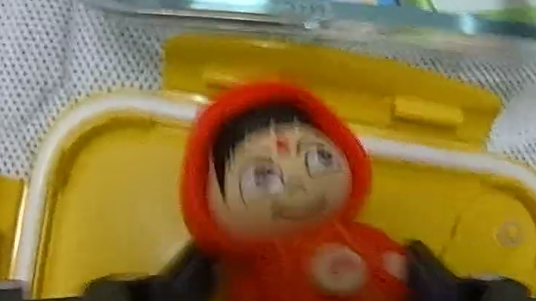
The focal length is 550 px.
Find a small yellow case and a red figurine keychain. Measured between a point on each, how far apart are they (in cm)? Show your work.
Small yellow case: pixel (95, 209), depth ≈ 16.5 cm
Red figurine keychain: pixel (275, 176), depth ≈ 12.6 cm
Difference in the image plane ≈ 6.1 cm
Depth difference = 16.5 − 12.6 = 3.9 cm
Total distance = √(difference in the image plane² + depth difference²) = √(6.1² + 3.9²) = 7.2 cm
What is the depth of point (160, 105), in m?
0.17
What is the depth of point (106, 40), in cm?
18.2
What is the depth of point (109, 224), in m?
0.17
